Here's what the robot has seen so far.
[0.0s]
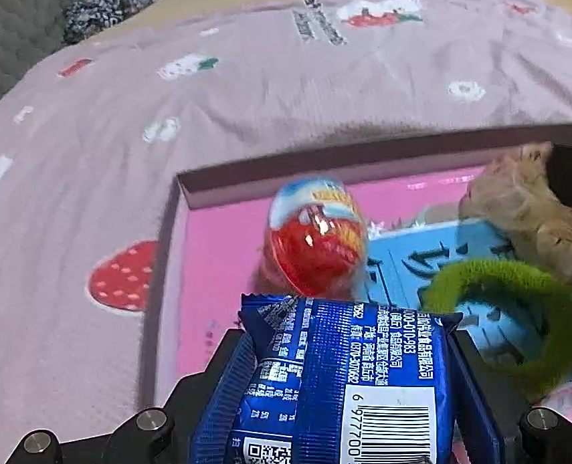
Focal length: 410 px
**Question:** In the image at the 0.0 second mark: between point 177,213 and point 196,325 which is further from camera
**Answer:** point 177,213

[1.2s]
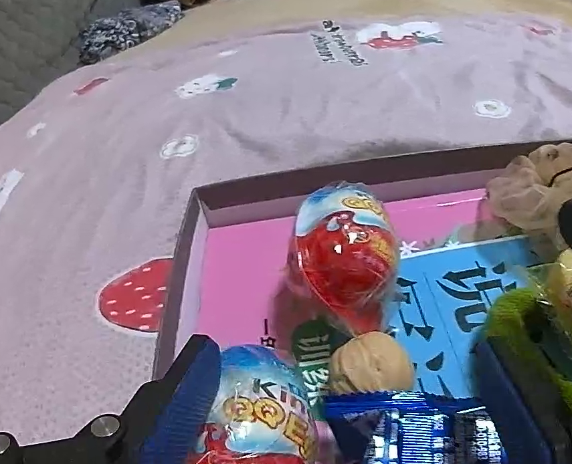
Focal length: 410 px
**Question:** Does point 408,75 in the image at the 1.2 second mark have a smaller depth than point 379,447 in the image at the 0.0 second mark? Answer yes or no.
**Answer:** no

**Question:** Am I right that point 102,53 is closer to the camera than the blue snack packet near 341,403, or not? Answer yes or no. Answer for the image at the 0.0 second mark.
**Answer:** no

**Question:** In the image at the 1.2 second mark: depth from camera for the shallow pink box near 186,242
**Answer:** 8.5in

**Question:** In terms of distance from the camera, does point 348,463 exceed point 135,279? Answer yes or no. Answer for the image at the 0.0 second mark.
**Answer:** no

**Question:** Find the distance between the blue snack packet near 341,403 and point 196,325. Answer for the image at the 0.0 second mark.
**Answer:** 5.2in

